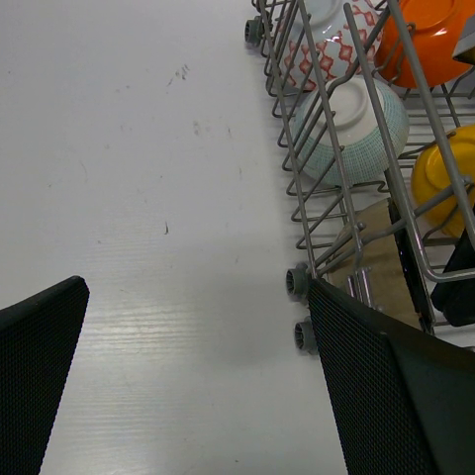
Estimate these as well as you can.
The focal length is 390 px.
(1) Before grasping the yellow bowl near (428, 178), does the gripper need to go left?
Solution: No.
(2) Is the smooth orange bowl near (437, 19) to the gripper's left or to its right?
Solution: Right.
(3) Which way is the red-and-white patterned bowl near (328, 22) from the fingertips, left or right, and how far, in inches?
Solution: 5 in right.
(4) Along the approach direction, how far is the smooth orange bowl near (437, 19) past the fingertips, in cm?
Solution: 33 cm.
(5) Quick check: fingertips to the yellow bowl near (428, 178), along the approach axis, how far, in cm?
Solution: 19 cm.
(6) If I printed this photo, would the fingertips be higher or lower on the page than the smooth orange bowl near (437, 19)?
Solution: Lower.
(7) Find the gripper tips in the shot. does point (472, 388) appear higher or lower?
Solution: Lower.
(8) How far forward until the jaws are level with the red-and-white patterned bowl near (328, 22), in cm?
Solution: 32 cm.
